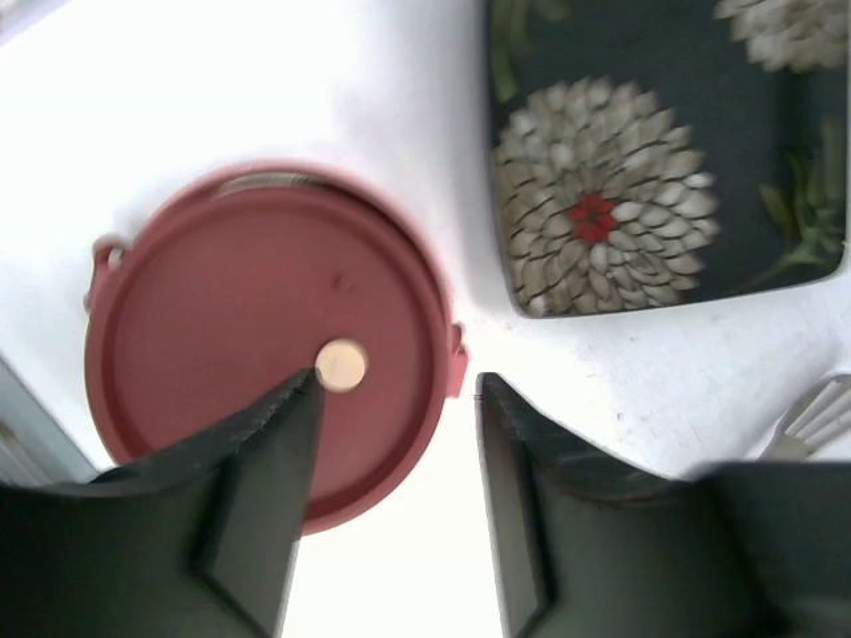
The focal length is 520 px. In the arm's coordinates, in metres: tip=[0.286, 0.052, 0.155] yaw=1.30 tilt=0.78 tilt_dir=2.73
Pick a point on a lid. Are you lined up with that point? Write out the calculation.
Lid: pixel (243, 289)
Where the gripper would land if lowered straight down: (379, 341)
Gap right in the image ≈ -0.057 m
Gap up in the image ≈ 0.024 m
Image right, in the arm's axes = (cos(yaw), sin(yaw)) = (cos(1.30), sin(1.30)) = (0.267, 0.964)
Image up, in the arm's axes = (-sin(yaw), cos(yaw)) = (-0.964, 0.267)
Move = gap right * image right + gap up * image up = -0.057 * (0.267, 0.964) + 0.024 * (-0.964, 0.267) = (-0.038, -0.049) m
Goal = tip + move = (0.286, 0.052) + (-0.038, -0.049) = (0.248, 0.003) m
Distance to move = sqrt((-0.038)^2 + (-0.049)^2) = 0.062 m
Lined up (within 0.02 m)? 0.062 >= 0.02, so no
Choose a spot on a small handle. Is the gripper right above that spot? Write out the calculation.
Small handle: pixel (108, 249)
Where the gripper would land if lowered straight down: (379, 341)
Gap right in the image ≈ -0.136 m
Gap up in the image ≈ 0.041 m
Image right, in the arm's axes = (cos(yaw), sin(yaw)) = (cos(1.30), sin(1.30)) = (0.267, 0.964)
Image up, in the arm's axes = (-sin(yaw), cos(yaw)) = (-0.964, 0.267)
Move = gap right * image right + gap up * image up = -0.136 * (0.267, 0.964) + 0.041 * (-0.964, 0.267) = (-0.076, -0.120) m
Goal = tip + move = (0.286, 0.052) + (-0.076, -0.120) = (0.210, -0.068) m
Distance to move = sqrt((-0.076)^2 + (-0.120)^2) = 0.142 m
Lined up (within 0.02 m)? 0.142 >= 0.02, so no
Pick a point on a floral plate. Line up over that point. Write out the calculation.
Floral plate: pixel (669, 140)
Where the gripper would land if lowered straight down: (379, 341)
Gap right in the image ≈ 0.161 m
Gap up in the image ≈ 0.101 m
Image right, in the arm's axes = (cos(yaw), sin(yaw)) = (cos(1.30), sin(1.30)) = (0.267, 0.964)
Image up, in the arm's axes = (-sin(yaw), cos(yaw)) = (-0.964, 0.267)
Move = gap right * image right + gap up * image up = 0.161 * (0.267, 0.964) + 0.101 * (-0.964, 0.267) = (-0.054, 0.182) m
Goal = tip + move = (0.286, 0.052) + (-0.054, 0.182) = (0.232, 0.234) m
Distance to move = sqrt((-0.054)^2 + 0.182^2) = 0.190 m
Lined up before moving (within 0.02 m)? 0.190 >= 0.02, so no
